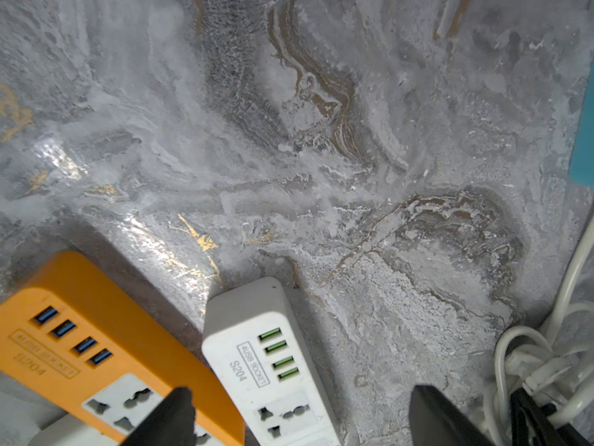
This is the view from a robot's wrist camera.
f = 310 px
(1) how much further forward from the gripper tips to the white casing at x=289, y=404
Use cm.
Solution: 6.5cm
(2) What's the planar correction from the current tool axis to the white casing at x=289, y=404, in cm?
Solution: left by 1.0cm / down by 8.9cm
